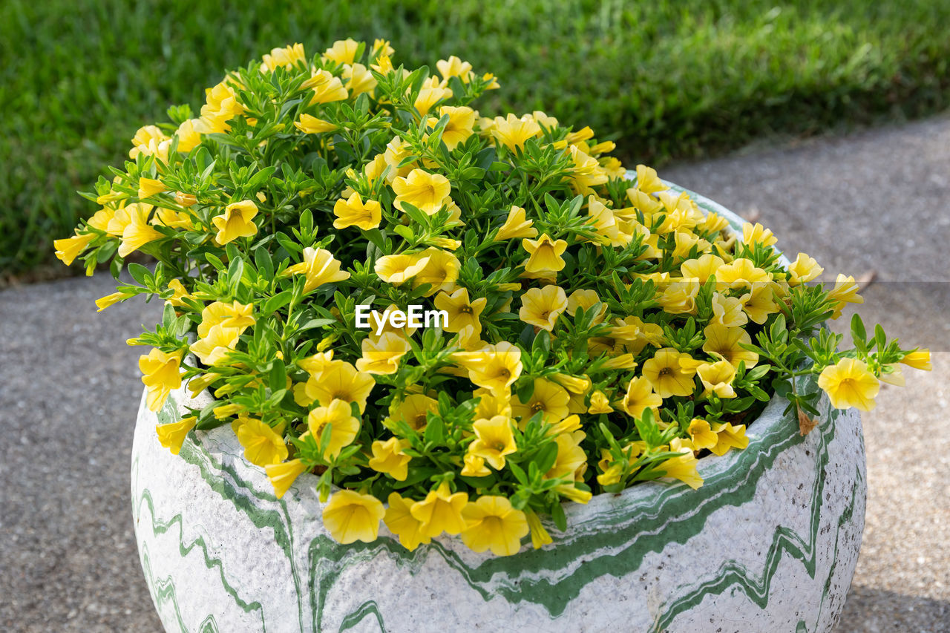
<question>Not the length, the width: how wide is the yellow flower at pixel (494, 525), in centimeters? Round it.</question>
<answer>3 centimeters, roughly.</answer>
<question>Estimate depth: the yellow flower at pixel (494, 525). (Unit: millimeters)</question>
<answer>It's roughly 712 millimeters from the lens.</answer>
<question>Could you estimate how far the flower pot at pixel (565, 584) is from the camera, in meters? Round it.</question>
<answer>Estimated at 0.73 meters.</answer>
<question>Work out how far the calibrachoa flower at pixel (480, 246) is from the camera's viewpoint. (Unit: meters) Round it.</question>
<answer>0.81 meters, roughly.</answer>
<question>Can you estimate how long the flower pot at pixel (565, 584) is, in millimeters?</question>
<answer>Approximately 381 millimeters.</answer>
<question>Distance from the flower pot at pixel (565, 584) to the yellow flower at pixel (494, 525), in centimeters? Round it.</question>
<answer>It's about 5 centimeters.</answer>
